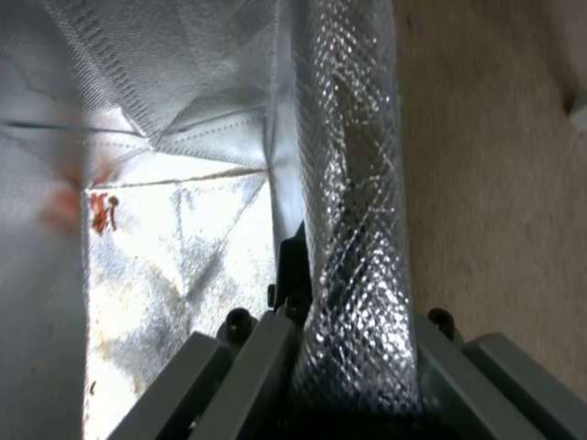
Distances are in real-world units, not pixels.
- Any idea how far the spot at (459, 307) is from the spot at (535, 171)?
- 21.7 centimetres
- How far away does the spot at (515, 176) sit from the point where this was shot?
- 41.5 centimetres
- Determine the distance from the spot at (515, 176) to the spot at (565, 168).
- 9.4 centimetres
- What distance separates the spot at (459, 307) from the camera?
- 34.4 centimetres
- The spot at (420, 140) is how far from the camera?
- 40.0 centimetres
